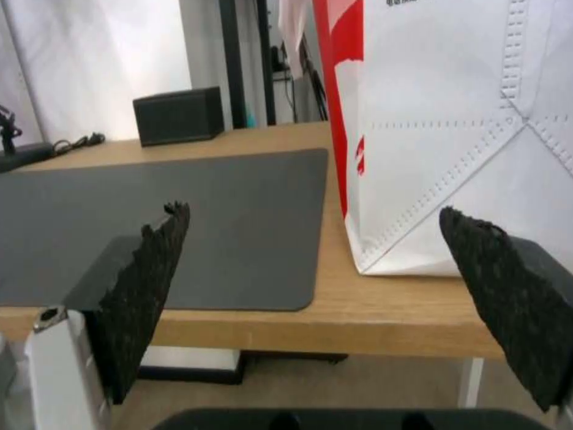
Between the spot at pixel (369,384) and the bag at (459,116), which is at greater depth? the spot at pixel (369,384)
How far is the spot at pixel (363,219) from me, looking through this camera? 9.5 inches
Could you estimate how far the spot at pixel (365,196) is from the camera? 9.3 inches
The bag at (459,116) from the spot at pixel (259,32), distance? 54.4 inches
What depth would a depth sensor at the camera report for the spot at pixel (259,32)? 55.9 inches
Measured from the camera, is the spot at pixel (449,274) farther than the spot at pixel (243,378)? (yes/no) no
